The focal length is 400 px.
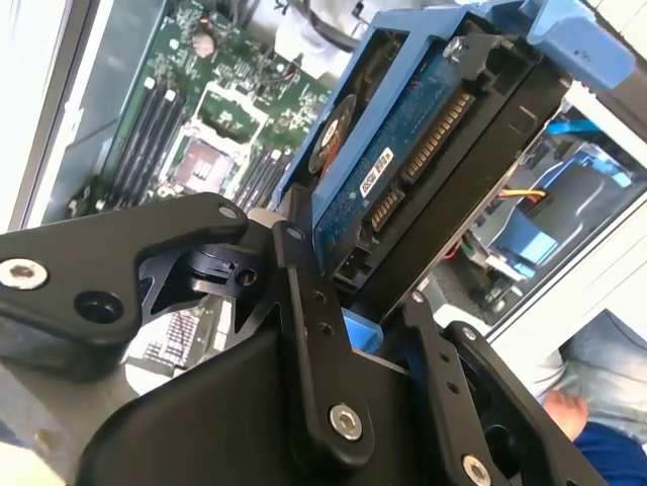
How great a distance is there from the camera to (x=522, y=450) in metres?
0.087

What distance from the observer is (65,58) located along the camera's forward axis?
24.5 cm

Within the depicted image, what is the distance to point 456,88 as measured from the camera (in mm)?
92

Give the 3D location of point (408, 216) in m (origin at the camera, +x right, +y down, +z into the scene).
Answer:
(0.021, -0.008, 0.100)

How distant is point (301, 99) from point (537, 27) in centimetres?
35.2

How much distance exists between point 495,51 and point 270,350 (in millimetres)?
80

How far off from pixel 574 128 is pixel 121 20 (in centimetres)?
33.5

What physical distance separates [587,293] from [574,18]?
0.630 meters

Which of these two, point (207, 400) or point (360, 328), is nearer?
point (207, 400)

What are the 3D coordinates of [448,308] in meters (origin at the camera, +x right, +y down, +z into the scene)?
(0.116, 0.057, 0.371)

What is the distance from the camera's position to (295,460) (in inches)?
2.41

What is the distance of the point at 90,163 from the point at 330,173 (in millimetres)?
355

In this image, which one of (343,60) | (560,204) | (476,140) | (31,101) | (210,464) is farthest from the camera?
(560,204)

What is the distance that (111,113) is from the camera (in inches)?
14.66

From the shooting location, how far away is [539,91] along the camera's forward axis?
0.086 metres

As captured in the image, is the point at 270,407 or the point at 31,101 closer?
the point at 270,407

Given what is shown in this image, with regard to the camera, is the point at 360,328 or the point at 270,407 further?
the point at 360,328

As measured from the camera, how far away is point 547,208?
395 millimetres

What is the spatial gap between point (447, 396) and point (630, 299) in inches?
34.56

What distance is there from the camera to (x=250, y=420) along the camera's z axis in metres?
0.064

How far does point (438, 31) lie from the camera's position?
0.107 metres

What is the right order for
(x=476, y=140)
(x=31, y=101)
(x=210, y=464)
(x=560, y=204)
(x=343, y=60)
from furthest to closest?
1. (x=560, y=204)
2. (x=343, y=60)
3. (x=31, y=101)
4. (x=476, y=140)
5. (x=210, y=464)

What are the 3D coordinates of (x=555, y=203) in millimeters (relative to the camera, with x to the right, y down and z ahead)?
(229, -43, 392)
